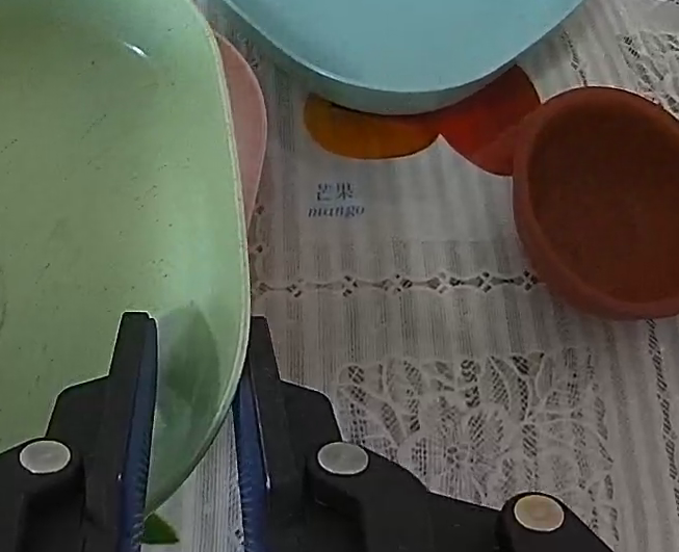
> In this picture, how far from the camera is pixel column 177, row 246?
5.2 inches
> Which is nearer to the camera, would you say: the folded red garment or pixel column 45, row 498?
no folded red garment in view
> Give a pixel on the brown bowl, and its distance along the optical axis in inches.
column 619, row 203, 7.0 inches
